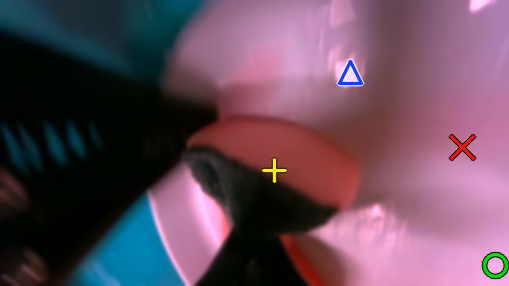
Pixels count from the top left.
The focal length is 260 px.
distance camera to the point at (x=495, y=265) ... 8.1 cm
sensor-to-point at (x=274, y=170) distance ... 7.9 cm
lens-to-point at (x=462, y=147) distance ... 7.0 cm
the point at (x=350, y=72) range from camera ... 7.1 cm
